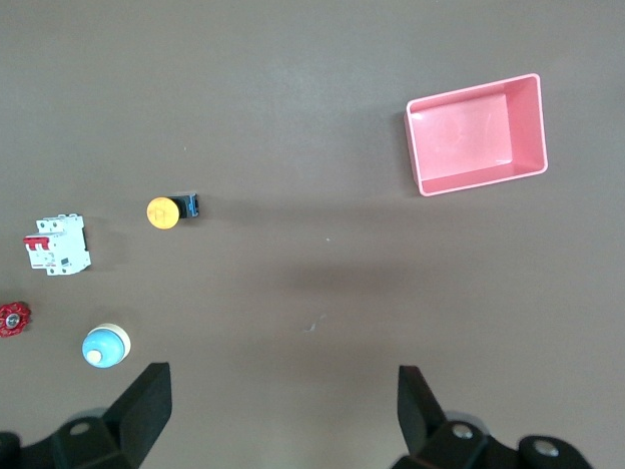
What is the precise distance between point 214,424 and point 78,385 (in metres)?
0.229

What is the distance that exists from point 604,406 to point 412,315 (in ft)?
1.056

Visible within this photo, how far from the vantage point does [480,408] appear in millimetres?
582

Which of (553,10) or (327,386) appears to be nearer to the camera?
(553,10)

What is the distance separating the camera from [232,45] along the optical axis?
0.490m

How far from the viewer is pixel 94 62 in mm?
506

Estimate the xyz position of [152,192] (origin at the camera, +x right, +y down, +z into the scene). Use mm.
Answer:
(-223, -58, 540)

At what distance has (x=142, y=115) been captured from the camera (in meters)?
0.517

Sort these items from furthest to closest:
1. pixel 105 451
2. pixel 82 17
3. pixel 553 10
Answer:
pixel 82 17 → pixel 553 10 → pixel 105 451

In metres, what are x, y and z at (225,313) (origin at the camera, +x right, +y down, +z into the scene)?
(-0.128, 0.117, 0.574)

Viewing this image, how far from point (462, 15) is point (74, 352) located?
73.0cm

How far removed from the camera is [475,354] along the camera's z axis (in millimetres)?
563

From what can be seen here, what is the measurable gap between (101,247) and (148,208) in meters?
0.154

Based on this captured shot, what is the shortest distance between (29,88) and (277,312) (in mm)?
456

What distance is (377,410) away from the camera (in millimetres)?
594

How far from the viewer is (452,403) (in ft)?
1.913

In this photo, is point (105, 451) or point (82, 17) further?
point (82, 17)

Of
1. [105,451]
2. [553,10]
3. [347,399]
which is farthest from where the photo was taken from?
[347,399]

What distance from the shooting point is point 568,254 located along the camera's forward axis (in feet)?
1.713

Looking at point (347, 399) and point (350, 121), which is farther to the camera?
point (347, 399)

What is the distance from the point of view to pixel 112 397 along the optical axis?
0.621 meters

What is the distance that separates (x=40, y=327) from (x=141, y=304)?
17.3cm

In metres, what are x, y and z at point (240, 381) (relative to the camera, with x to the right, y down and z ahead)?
(-0.111, 0.227, 0.598)
